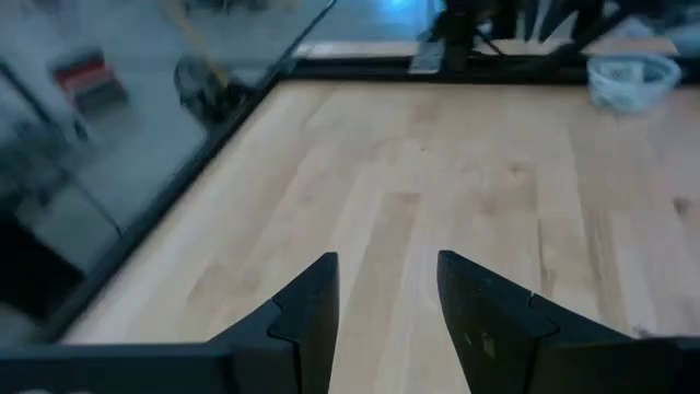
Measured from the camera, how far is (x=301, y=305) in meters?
0.071

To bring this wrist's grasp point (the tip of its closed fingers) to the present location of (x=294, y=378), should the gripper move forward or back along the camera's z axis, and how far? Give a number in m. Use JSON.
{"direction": "back", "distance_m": 0.052}

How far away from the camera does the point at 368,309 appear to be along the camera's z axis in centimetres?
36.5

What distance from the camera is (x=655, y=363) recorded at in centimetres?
3.8

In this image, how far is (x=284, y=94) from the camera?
2.387 ft

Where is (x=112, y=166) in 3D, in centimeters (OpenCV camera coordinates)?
(-154.0, -21.6, 224.6)

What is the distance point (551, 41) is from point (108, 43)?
434.0 cm

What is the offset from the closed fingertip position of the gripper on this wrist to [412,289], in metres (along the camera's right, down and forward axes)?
(0.053, 0.074, 0.263)

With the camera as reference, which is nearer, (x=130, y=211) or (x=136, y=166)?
(x=130, y=211)

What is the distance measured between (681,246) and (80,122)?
3.552 meters

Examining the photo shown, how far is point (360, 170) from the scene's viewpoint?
1.714 ft

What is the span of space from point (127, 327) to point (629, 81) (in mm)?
737

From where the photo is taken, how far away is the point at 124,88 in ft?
9.907

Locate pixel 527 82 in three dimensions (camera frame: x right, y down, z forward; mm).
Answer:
(299, -202, 602)

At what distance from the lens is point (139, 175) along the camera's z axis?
212.4 centimetres

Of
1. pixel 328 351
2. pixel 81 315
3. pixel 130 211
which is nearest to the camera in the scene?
pixel 328 351

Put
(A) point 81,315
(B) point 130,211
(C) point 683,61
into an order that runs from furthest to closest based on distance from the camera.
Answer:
1. (B) point 130,211
2. (C) point 683,61
3. (A) point 81,315

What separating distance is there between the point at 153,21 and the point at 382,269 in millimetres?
4746

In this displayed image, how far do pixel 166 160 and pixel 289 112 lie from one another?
6.010ft

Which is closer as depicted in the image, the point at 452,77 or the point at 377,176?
the point at 377,176

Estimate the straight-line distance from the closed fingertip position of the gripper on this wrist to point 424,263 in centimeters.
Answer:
29.6

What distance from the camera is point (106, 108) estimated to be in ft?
9.382

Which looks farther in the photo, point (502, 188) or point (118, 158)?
point (118, 158)

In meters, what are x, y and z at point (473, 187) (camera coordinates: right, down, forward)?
(0.156, -0.017, 0.461)

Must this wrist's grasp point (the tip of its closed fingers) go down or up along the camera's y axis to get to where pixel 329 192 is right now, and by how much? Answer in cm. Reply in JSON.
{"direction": "up", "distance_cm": 3.1}

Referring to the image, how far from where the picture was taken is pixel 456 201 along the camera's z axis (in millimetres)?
447

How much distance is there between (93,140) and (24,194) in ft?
1.795
